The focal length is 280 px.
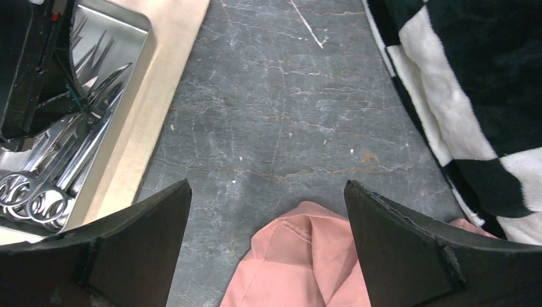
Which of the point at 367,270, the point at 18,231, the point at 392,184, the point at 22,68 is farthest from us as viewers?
the point at 392,184

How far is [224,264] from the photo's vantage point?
0.261 metres

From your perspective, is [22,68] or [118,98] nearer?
[22,68]

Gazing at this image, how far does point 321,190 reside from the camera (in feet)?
0.959

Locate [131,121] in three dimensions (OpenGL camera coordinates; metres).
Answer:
(-0.127, 0.030, -0.255)

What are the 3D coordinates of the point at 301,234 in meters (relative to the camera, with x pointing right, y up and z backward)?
(0.032, -0.079, -0.275)

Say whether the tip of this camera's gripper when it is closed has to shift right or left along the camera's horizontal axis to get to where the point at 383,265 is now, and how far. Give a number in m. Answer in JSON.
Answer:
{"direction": "right", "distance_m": 0.043}

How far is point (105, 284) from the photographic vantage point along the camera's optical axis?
0.238 ft

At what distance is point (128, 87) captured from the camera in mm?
257

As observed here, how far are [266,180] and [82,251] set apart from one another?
221 mm

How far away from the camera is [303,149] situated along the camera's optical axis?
11.57 inches

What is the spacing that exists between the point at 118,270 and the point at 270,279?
0.207m

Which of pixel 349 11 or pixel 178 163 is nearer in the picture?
pixel 178 163

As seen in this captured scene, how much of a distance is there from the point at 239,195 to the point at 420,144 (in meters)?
0.223

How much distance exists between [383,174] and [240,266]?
18.3 cm

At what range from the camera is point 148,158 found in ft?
0.834

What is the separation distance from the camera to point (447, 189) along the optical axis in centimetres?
32.8

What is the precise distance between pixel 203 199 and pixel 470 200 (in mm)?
289

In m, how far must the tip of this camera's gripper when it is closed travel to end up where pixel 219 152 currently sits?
0.134

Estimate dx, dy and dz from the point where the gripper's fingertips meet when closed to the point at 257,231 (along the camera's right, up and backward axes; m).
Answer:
(-0.010, -0.056, -0.114)

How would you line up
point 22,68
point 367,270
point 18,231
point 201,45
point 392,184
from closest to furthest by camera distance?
point 367,270 < point 22,68 < point 18,231 < point 201,45 < point 392,184

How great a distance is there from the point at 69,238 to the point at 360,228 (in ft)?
0.351

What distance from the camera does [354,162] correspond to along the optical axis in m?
0.305

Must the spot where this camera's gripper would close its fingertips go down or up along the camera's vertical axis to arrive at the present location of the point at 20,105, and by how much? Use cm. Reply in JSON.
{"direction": "up", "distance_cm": 4.2}

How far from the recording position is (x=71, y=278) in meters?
0.061

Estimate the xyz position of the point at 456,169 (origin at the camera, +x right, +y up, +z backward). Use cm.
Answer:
(20.9, -1.7, -30.7)
